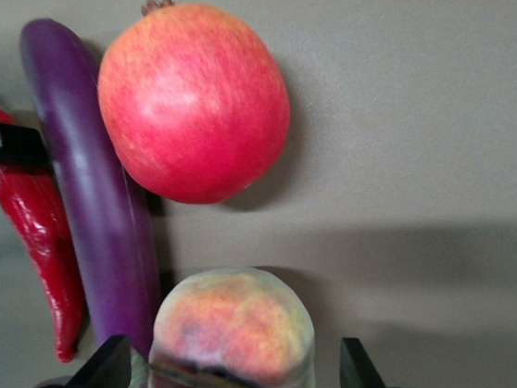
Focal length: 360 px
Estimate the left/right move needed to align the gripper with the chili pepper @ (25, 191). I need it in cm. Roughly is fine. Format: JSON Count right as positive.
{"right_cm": -12}
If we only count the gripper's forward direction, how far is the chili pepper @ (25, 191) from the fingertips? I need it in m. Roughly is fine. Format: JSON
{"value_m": 0.04}
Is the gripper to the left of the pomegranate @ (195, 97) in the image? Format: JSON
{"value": false}
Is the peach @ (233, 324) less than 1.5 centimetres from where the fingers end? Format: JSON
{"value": false}
